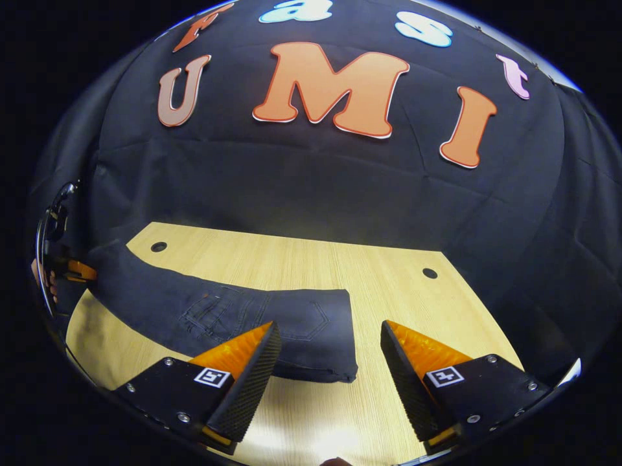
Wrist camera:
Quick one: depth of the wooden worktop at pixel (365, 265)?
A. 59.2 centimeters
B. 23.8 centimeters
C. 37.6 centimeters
A.

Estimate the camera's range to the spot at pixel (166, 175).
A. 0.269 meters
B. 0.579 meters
B.

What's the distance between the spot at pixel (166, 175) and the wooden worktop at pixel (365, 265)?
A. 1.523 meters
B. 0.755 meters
B.

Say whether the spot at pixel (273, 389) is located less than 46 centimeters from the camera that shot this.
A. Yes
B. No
A.

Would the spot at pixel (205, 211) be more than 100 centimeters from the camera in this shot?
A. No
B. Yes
A.

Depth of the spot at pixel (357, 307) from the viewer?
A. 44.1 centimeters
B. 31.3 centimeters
A.

